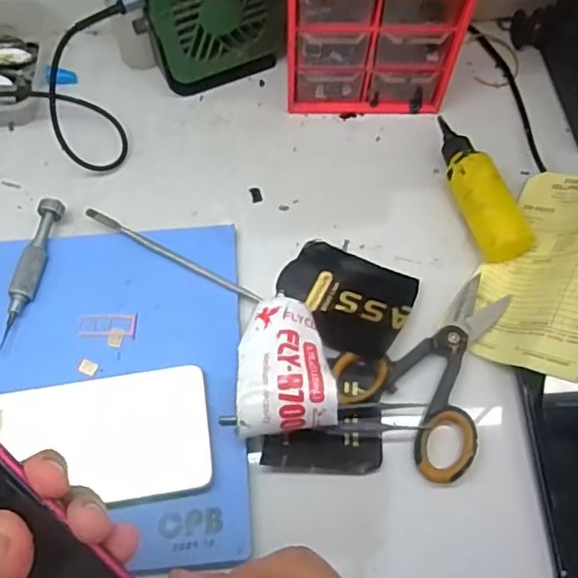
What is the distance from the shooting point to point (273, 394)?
360 mm

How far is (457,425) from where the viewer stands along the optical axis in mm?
386

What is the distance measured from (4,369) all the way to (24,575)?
18.9 centimetres

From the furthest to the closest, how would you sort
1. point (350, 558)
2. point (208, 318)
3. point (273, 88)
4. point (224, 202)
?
1. point (273, 88)
2. point (224, 202)
3. point (208, 318)
4. point (350, 558)

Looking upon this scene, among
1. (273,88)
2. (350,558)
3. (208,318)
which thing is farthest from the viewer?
(273,88)

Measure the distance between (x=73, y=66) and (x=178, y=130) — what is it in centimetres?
10.9

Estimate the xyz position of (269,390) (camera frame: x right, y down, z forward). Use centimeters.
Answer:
(-1.1, 5.9, 36.1)

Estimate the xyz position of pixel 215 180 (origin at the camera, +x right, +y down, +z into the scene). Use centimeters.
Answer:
(-5.6, -8.3, 47.3)

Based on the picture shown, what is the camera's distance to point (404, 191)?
471mm

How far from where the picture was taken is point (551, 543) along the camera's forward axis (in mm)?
362

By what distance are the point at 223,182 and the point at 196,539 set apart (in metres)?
0.254

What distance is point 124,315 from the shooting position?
1.364ft

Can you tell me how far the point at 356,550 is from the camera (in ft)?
1.187

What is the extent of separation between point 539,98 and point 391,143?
0.449 ft

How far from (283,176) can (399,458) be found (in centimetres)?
22.5

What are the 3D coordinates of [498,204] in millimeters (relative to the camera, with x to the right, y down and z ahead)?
(144, -58, 421)

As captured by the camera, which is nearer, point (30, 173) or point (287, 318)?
point (287, 318)

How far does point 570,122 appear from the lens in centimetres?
49.3

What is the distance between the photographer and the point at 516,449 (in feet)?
1.258

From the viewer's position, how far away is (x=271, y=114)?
501 mm

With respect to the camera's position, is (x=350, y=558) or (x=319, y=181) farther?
(x=319, y=181)

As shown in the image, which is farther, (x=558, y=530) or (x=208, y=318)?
(x=208, y=318)

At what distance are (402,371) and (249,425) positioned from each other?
0.356ft
